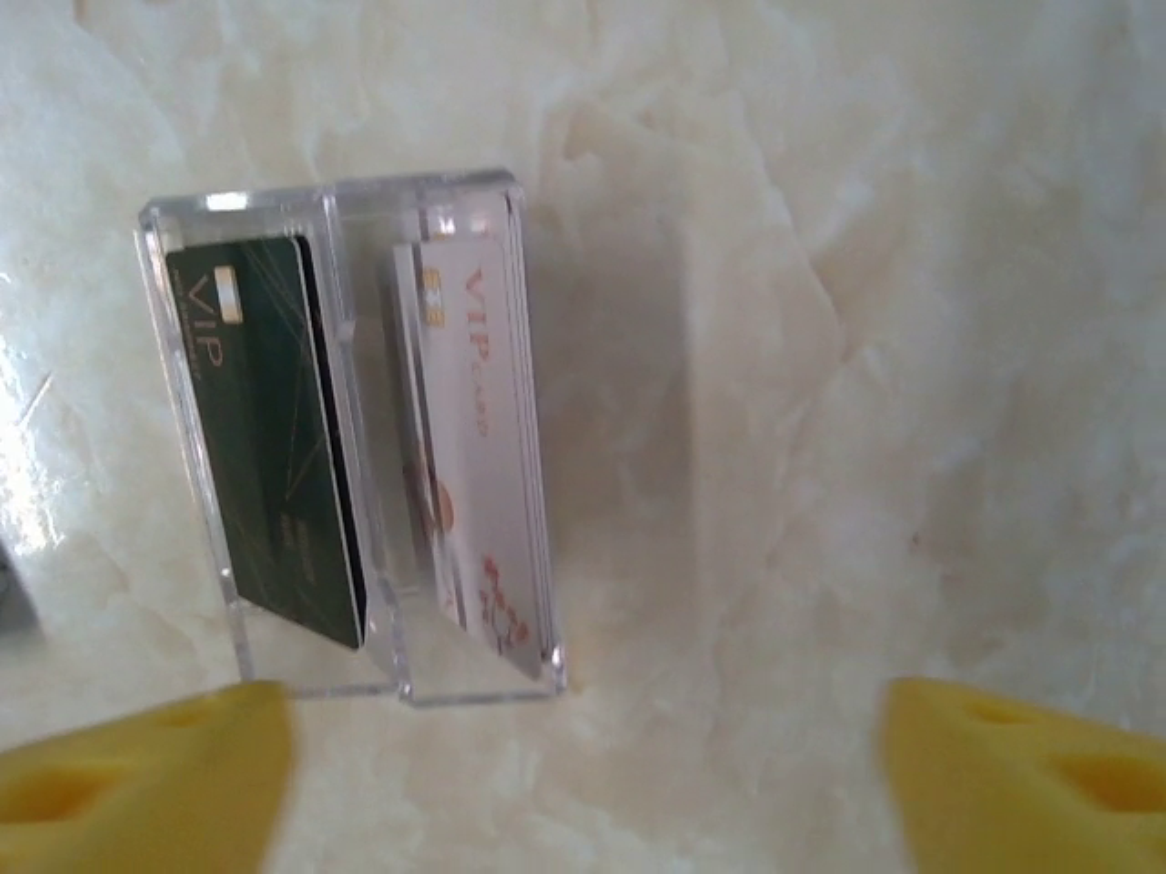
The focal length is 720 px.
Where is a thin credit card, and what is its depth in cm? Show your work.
Position in the image: (245, 292)
Opposite edges: (236, 242), (297, 623)
Span in the image = sqrt((297 - 236)^2 + (623 - 242)^2) = 386 px
Actual span ≈ 8.5 cm
Depth = focal length * actual span / span in the image = 720 * 8.5 / 386 = 15.9 cm
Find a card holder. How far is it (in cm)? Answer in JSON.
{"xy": [341, 323], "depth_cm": 13.3}
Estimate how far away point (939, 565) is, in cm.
23.6
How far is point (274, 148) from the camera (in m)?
0.168
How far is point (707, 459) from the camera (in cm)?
21.0
